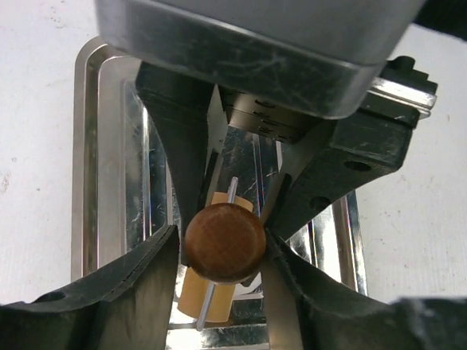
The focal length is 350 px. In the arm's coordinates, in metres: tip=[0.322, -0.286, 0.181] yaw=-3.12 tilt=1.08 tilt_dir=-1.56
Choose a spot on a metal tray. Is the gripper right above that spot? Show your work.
Metal tray: at (125, 203)
Spot straight below the gripper: (218, 234)
Gap right in the picture ≈ -0.090 m
Gap up in the picture ≈ 0.041 m
Picture right, in the arm's axes = (cos(yaw), sin(yaw)) = (cos(-3.12), sin(-3.12)) = (-1.000, -0.022)
Picture up, in the arm's axes = (-sin(yaw), cos(yaw)) = (0.022, -1.000)
Move = gap right * picture right + gap up * picture up = -0.090 * (-1.000, -0.022) + 0.041 * (0.022, -1.000) = (0.091, -0.039) m
New position = tip + move = (0.322, -0.286) + (0.091, -0.039) = (0.413, -0.325) m
Distance to move = sqrt(0.091^2 + (-0.039)^2) = 0.099 m
Lined up (within 0.02 m)? 0.099 >= 0.02, so no
